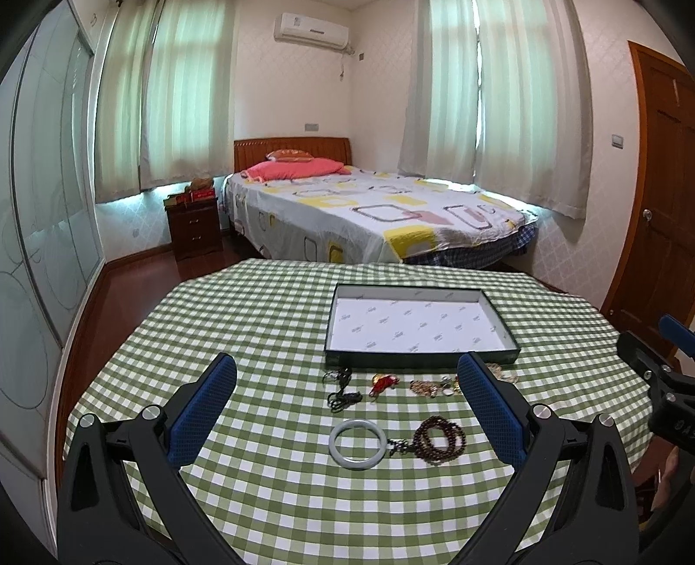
In this picture, how far from the camera is the surface at <413, 145>? Give it in centimetres.
Its depth is about 213 cm.
What's the additional depth of the surface at <211, 191> compared with the surface at <525, 126>? Give it in centimetres.
Around 66 cm deeper.
distance from camera to the surface at <384, 294>? Give it in centimetres.
I'd say 57 cm.
Given 310 cm, is the surface at <170, 87> nearer the camera than that?
Yes.
Please determine whether the surface at <219, 152> is closer to the camera than the surface at <279, 506>.
No.
